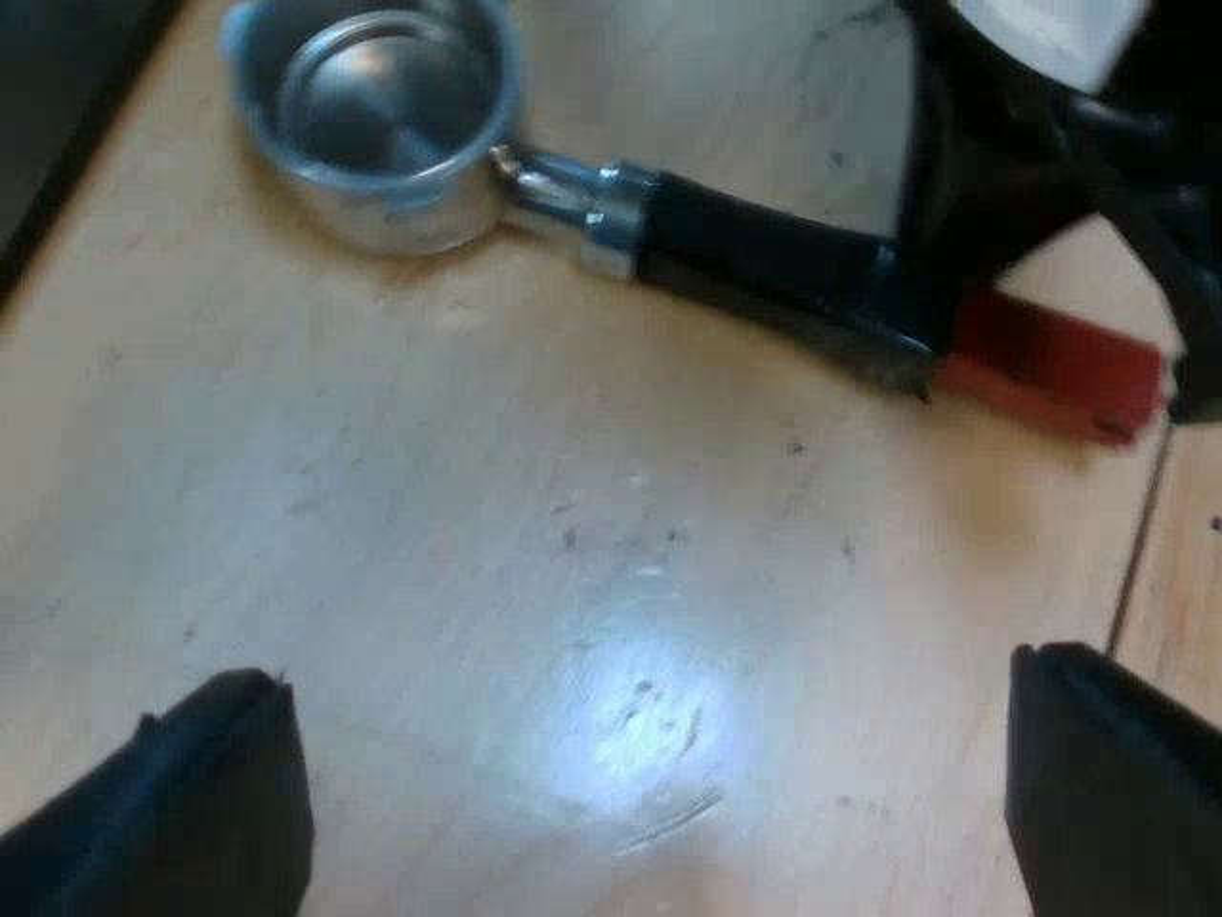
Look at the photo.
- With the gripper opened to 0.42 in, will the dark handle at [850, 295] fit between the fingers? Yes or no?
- no
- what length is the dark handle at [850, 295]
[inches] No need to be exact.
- about 3 in
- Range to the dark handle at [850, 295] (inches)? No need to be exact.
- about 10 in
